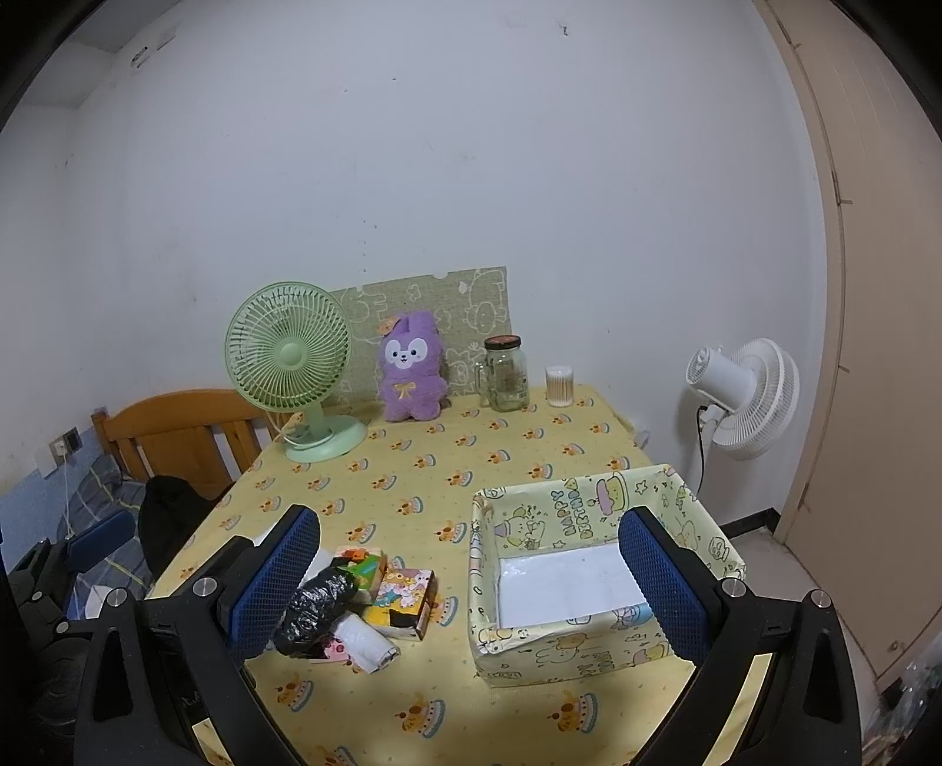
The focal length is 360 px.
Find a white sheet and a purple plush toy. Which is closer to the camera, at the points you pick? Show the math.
White sheet: at (587, 581), depth: about 30.3 cm
Purple plush toy: at (413, 389), depth: about 69.9 cm
Compare the depths: 30.3 < 69.9
Answer: white sheet
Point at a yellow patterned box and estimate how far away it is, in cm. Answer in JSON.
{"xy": [524, 522], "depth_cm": 32.5}
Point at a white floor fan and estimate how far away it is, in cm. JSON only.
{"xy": [750, 386], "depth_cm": 60.8}
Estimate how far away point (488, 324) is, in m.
0.768
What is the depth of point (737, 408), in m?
0.637
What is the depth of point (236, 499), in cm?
51.0
